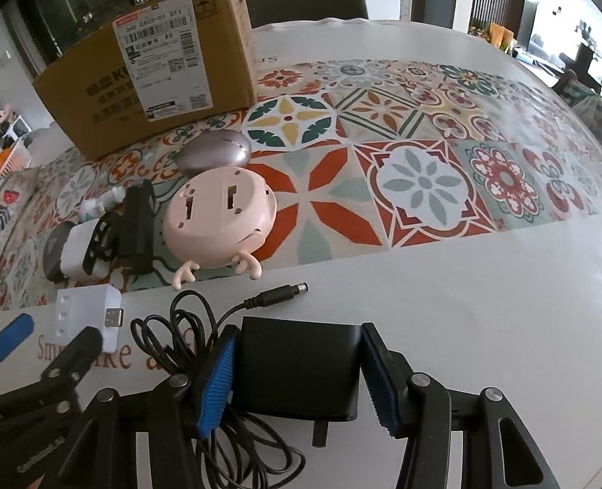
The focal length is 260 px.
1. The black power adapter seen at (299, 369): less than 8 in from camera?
yes
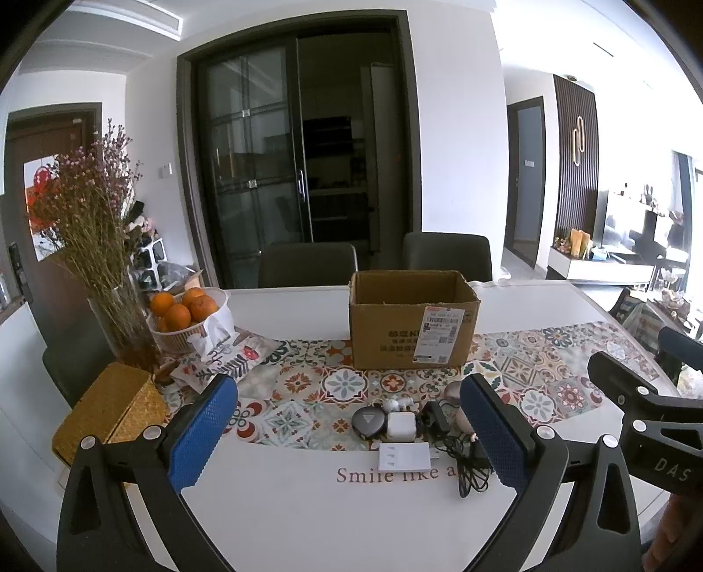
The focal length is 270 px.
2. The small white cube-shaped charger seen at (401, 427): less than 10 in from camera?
no
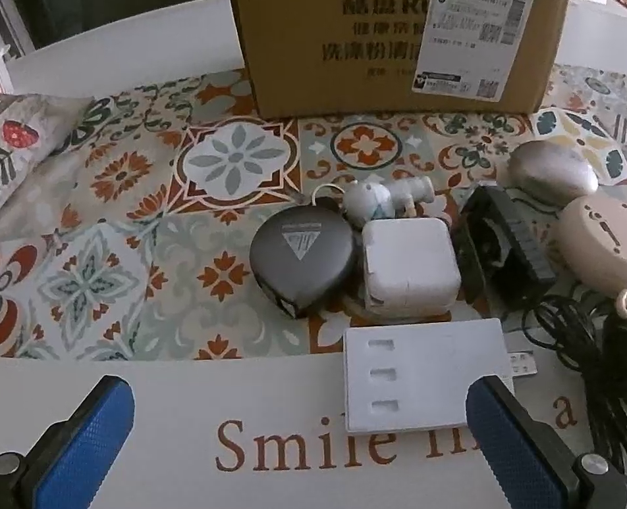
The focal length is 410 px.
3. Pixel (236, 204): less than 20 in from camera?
yes
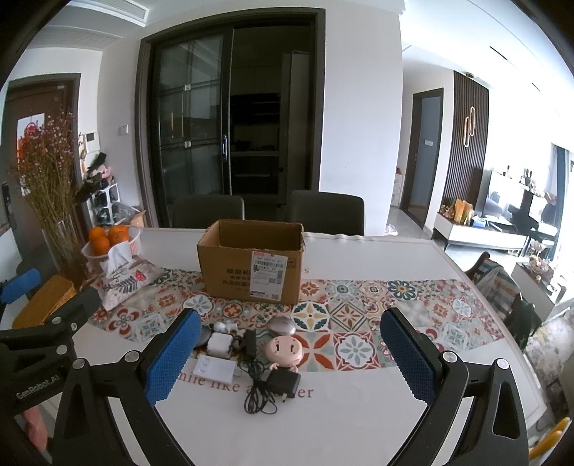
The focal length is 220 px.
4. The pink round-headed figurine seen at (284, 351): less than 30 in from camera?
yes
